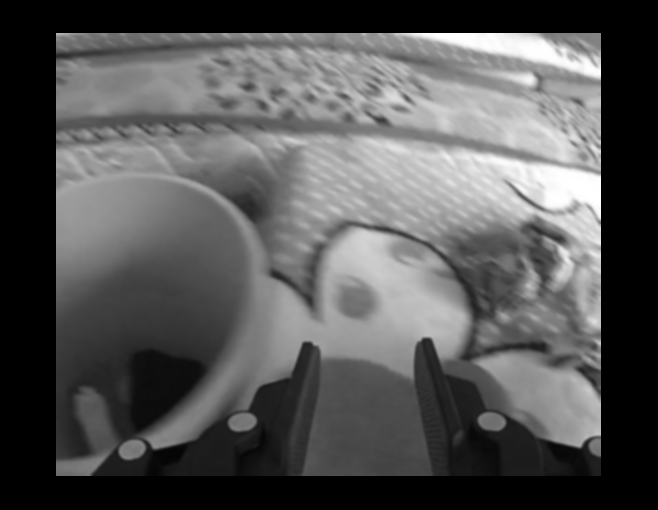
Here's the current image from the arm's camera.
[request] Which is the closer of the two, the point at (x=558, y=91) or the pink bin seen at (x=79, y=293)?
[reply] pink bin seen at (x=79, y=293)
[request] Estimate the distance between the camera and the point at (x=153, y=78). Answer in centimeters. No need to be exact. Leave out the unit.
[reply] 48
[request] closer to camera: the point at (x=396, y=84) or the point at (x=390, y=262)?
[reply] point at (x=390, y=262)
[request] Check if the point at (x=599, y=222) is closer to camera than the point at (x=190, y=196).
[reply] No
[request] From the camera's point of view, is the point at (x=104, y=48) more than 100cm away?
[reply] No
